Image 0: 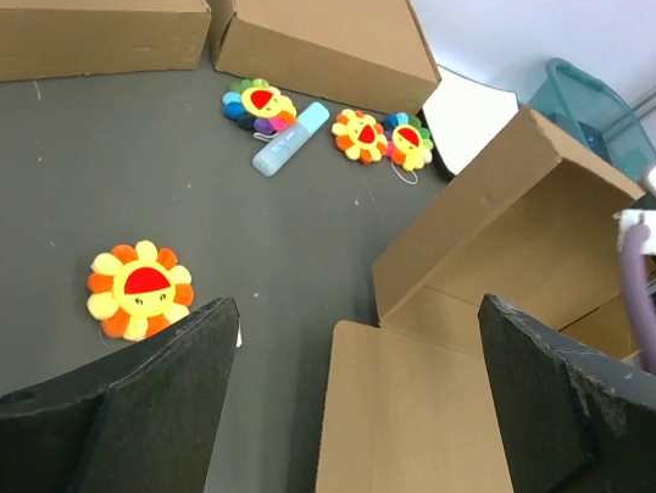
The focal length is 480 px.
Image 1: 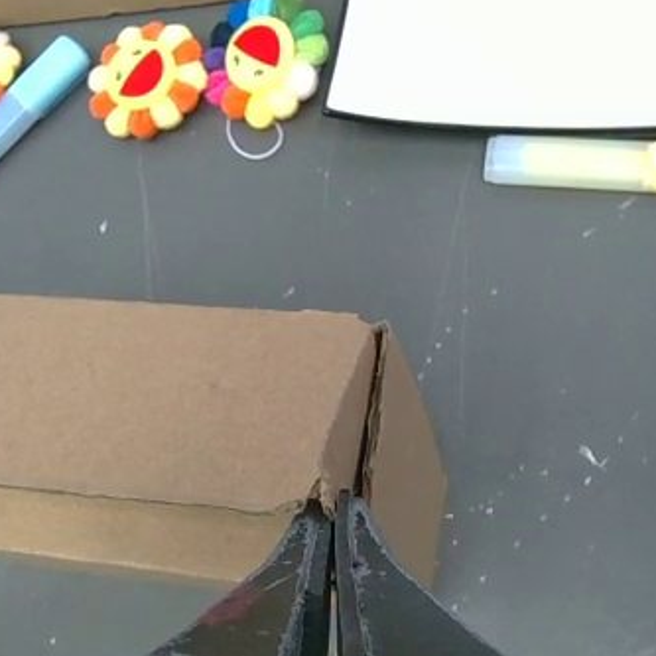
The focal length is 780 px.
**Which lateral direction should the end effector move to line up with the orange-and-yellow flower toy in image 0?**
Left

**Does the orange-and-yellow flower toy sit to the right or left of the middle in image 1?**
Left

